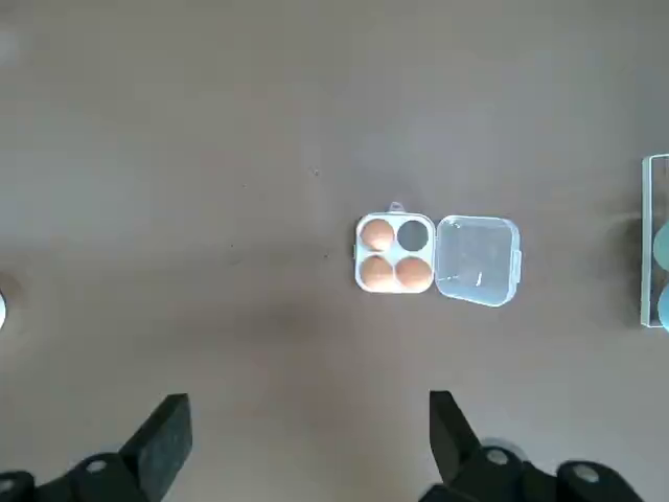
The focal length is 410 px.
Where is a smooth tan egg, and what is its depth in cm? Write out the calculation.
Pixel: (377, 277)
Endpoints: (376, 256), (376, 290)
Size in the image = 290 − 256 = 34 px
Physical size ≈ 4.3 cm
Distance = focal length × physical size ÷ size in the image = 410 × 4.3 ÷ 34 = 51.9 cm
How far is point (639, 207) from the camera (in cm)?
53.2
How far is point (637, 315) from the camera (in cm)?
54.9
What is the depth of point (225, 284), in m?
0.57
